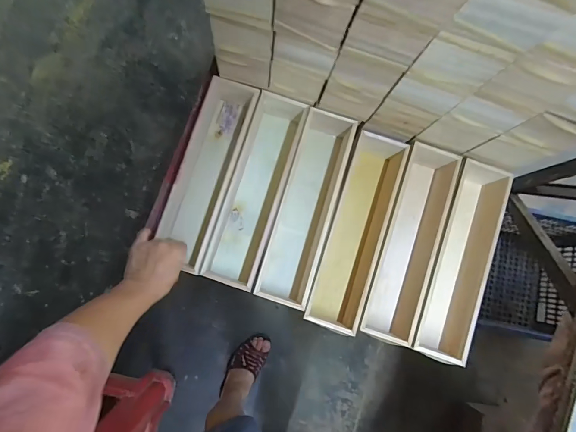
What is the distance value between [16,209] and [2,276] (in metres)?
0.222

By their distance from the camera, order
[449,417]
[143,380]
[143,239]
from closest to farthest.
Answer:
[143,239] < [143,380] < [449,417]

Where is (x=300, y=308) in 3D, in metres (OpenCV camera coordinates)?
(0.022, 0.174, 0.651)

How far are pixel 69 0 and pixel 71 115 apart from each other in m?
0.380

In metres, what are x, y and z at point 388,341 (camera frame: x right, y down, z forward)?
(0.185, 0.233, 0.657)

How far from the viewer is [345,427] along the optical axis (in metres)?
1.125

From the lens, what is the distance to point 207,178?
0.749 metres

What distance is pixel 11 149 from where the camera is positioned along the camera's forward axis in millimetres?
1074

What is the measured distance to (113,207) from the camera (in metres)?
1.098

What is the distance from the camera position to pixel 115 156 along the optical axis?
1122 millimetres

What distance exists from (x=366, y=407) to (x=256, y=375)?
1.243 feet

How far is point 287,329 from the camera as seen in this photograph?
1139 millimetres

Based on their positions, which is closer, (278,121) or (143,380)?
(278,121)

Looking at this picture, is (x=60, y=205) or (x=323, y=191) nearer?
(x=323, y=191)

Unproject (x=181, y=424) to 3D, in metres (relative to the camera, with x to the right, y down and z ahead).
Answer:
(-0.334, 0.652, 1.058)

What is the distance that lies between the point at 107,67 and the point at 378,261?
1.084m

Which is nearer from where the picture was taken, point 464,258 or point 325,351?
point 464,258

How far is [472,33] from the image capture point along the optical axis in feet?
1.340

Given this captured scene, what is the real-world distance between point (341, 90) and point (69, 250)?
999 mm

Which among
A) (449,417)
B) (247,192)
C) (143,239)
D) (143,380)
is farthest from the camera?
(449,417)

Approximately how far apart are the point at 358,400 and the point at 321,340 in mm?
216

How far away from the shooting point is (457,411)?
109.9 centimetres

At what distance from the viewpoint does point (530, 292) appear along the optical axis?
1.207 metres
